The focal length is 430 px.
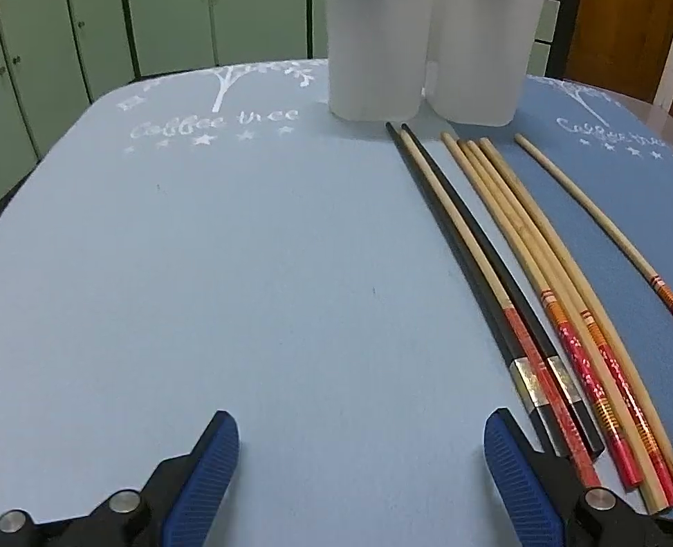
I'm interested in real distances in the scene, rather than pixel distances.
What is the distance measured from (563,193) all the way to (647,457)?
0.17 meters

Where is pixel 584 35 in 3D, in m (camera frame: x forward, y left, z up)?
(1.892, -1.414, 1.436)

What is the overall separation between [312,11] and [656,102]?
221.3 centimetres

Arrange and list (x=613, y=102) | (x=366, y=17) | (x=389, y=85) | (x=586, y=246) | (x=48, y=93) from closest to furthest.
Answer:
1. (x=586, y=246)
2. (x=366, y=17)
3. (x=389, y=85)
4. (x=613, y=102)
5. (x=48, y=93)

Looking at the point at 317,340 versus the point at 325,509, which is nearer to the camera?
the point at 325,509

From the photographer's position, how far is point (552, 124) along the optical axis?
30.3cm

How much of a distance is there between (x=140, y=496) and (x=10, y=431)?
0.10 m

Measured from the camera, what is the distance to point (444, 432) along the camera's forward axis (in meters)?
0.13

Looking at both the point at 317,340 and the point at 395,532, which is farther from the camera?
the point at 317,340

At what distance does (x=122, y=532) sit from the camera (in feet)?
0.20

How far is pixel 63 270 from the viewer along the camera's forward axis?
184 mm

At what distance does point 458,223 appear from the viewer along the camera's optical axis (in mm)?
198

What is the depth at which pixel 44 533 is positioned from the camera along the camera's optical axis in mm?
61

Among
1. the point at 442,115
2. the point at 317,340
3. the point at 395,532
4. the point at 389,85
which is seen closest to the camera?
the point at 395,532

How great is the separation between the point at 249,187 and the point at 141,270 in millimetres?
76

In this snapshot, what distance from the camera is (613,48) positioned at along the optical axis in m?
1.89

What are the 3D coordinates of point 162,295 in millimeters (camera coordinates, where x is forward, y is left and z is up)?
(171, 74, -9)

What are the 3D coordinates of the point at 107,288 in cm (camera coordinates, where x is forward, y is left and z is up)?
(17.4, 10.5, -0.5)

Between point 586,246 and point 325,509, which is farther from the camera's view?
point 586,246

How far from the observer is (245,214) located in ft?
0.68

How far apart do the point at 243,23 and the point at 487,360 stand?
2030 mm

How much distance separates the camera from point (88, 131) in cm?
30.4
